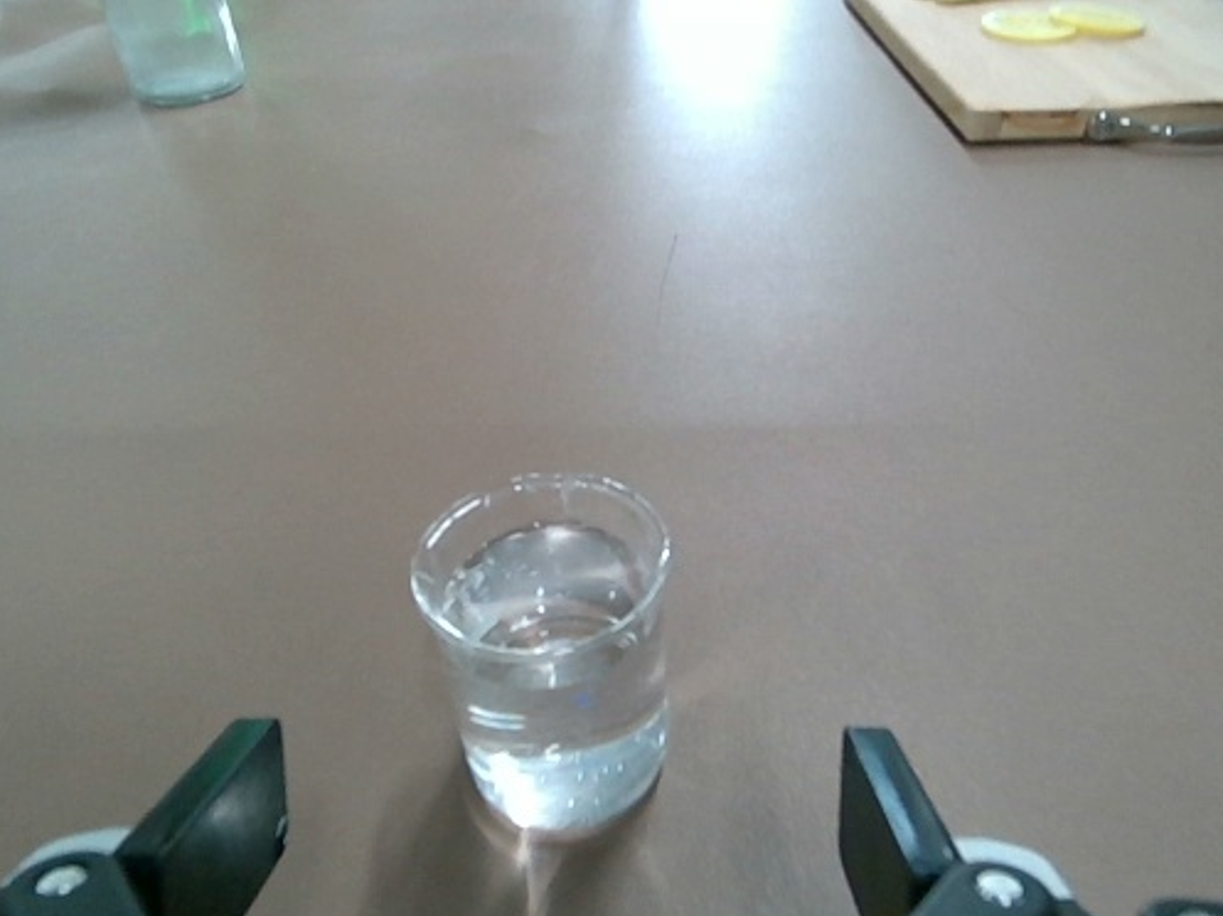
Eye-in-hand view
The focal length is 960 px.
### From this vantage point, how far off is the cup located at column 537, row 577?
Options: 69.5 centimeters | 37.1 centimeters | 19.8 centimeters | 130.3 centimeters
19.8 centimeters

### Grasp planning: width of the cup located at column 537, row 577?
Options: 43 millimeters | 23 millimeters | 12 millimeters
43 millimeters

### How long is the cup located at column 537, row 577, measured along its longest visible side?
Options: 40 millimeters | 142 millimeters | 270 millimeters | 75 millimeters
75 millimeters

